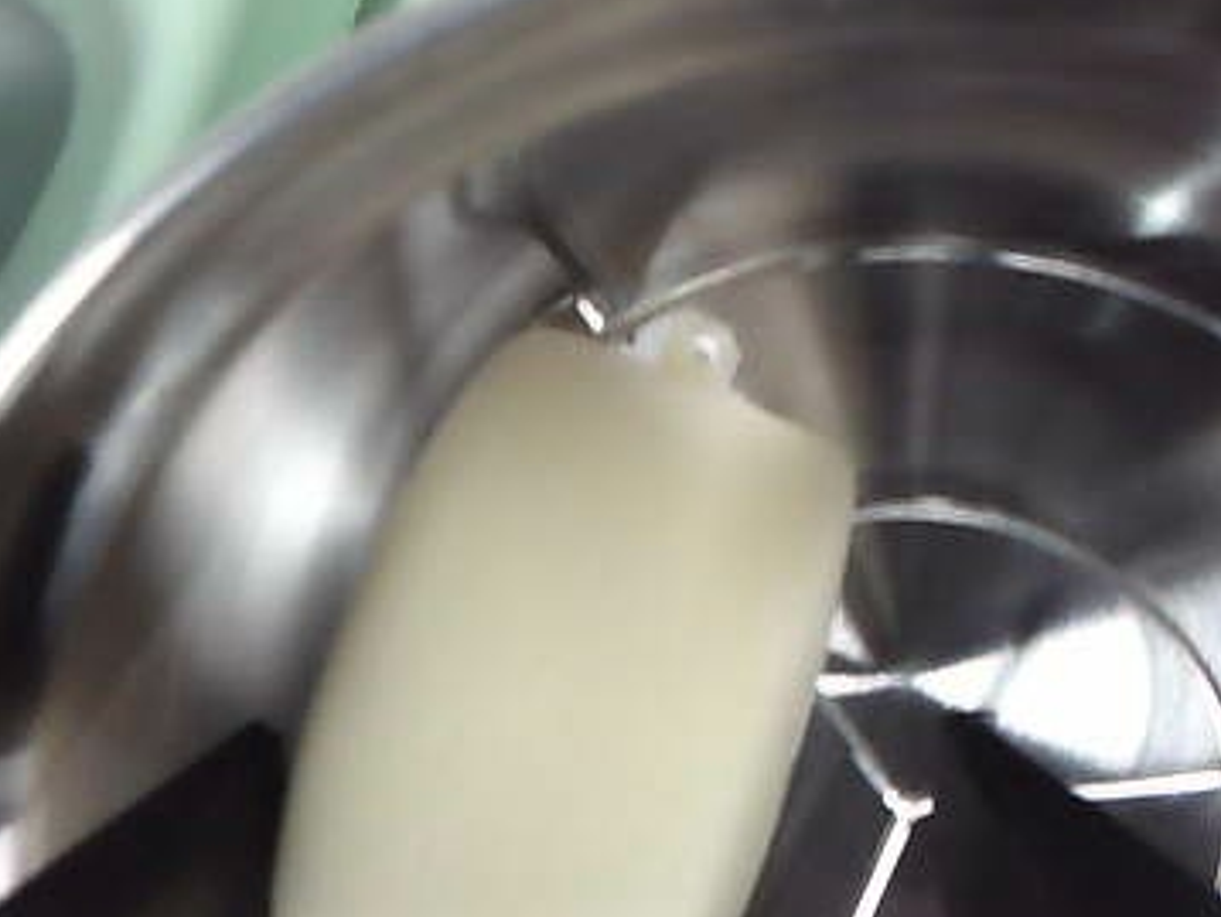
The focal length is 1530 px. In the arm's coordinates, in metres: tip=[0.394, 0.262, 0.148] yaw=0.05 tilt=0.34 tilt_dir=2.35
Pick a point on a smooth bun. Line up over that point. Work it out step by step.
Smooth bun: pixel (574, 577)
Spot straight below the gripper: (613, 773)
Gap right in the picture ≈ 0.001 m
Gap up in the picture ≈ 0.020 m
Picture right, in the arm's axes = (cos(yaw), sin(yaw)) = (cos(0.05), sin(0.05)) = (0.999, 0.050)
Picture up, in the arm's axes = (-sin(yaw), cos(yaw)) = (-0.050, 0.999)
Move = gap right × picture right + gap up × picture up = 0.001 × (0.999, 0.050) + 0.020 × (-0.050, 0.999) = (0.000, 0.020) m
Goal = tip + move = (0.394, 0.262) + (0.000, 0.020) = (0.394, 0.282) m
Length of the move = √(0.000² + 0.020²) = 0.02000 m
Lined up before the move (within 0.02 m)? 0.02000 ≥ 0.02, so no
